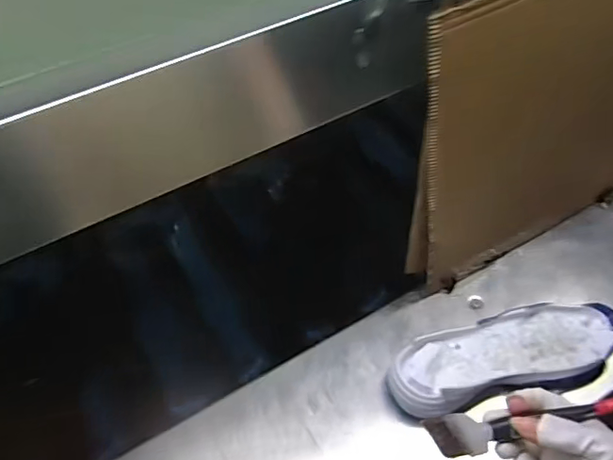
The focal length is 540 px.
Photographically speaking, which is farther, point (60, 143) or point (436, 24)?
point (60, 143)

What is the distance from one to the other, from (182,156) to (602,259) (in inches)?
24.27

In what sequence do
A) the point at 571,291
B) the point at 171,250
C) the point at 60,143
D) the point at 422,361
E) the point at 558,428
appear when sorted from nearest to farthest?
1. the point at 558,428
2. the point at 422,361
3. the point at 571,291
4. the point at 60,143
5. the point at 171,250

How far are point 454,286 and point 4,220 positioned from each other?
24.79 inches

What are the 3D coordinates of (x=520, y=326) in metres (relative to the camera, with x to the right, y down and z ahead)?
(0.266, 0.120, 0.651)

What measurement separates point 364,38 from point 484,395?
425 mm

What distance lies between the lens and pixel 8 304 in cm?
79.2

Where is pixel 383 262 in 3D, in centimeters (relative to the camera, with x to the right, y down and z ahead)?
(10.9, 4.6, 74.9)

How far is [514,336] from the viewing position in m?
0.637

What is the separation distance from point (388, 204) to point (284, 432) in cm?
32.7

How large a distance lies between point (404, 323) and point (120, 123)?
48.5cm

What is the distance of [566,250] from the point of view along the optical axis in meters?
0.745

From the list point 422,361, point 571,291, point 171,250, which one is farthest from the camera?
point 171,250

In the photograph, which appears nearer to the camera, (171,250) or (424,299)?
(424,299)

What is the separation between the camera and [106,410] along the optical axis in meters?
0.708

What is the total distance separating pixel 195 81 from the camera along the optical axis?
76.3 cm

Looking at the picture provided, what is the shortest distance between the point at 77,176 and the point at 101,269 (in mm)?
146

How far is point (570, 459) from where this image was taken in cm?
40.7

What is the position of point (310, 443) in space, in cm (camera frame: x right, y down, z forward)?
(0.5, 23.6, 59.6)

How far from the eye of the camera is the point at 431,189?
55.0 cm

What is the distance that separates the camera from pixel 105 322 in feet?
2.606

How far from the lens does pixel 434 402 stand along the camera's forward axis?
1.856ft

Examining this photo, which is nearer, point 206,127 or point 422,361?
point 422,361
